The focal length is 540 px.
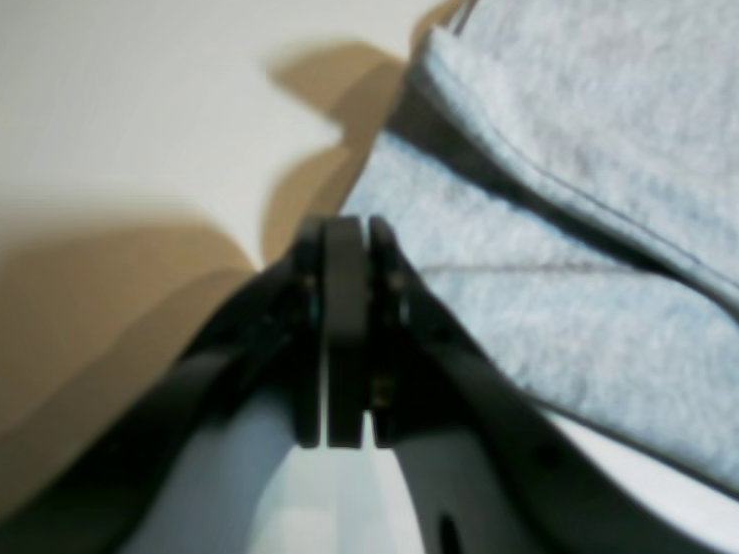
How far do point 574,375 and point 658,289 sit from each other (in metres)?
0.041

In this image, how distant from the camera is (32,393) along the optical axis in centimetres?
13.0

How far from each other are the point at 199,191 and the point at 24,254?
0.159ft

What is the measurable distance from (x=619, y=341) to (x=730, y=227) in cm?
6.0

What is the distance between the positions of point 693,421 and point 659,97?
0.357 feet

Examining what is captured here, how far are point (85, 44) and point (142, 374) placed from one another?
99 millimetres

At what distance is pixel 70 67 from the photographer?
0.503 feet

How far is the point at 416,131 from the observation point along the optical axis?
0.162 m

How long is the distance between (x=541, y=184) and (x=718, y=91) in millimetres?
95

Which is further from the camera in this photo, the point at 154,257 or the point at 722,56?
the point at 722,56

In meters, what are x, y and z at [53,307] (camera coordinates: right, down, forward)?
(-0.082, 0.008, 0.137)

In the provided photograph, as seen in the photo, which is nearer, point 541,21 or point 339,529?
point 339,529

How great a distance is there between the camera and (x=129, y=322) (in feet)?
0.456

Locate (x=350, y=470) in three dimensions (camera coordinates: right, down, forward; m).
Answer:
(-0.005, 0.049, 0.138)

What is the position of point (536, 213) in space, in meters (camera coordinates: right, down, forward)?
(0.049, -0.019, 0.164)

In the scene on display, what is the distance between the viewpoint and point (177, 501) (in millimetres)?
61

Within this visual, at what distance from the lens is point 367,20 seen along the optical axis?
17.7 cm

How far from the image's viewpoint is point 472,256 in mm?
156

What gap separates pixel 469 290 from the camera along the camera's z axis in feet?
0.492

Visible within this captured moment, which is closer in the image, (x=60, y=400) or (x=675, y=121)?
(x=60, y=400)

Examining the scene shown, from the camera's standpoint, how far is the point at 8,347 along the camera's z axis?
0.434ft
